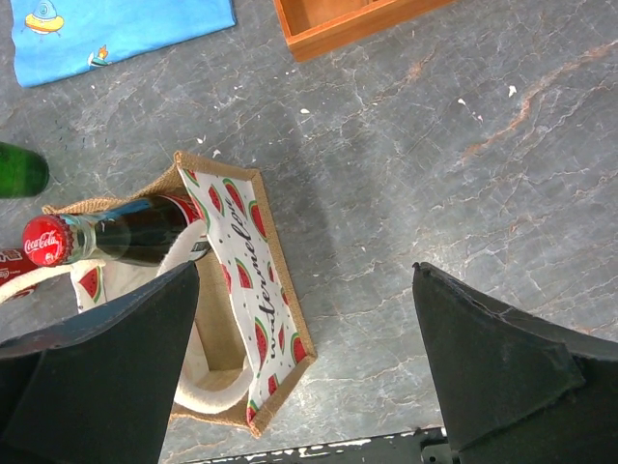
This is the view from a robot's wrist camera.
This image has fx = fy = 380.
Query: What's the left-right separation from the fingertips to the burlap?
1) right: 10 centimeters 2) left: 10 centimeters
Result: 2) left: 10 centimeters
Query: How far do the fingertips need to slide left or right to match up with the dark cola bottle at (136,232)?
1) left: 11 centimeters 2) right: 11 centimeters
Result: 1) left: 11 centimeters
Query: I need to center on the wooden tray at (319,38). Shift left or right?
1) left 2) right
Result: 2) right
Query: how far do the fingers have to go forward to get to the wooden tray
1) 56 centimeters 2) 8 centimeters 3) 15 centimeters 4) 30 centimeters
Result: 4) 30 centimeters
